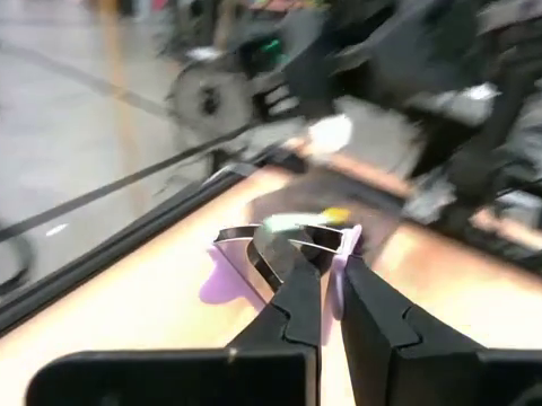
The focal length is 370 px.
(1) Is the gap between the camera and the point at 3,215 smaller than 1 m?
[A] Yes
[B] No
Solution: B
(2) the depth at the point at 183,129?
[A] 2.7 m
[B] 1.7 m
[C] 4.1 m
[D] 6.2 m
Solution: A
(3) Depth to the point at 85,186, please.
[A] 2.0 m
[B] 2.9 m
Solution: A
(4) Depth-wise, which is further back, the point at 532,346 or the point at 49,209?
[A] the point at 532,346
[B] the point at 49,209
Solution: B
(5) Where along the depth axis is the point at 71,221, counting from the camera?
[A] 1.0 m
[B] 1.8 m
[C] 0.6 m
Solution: B
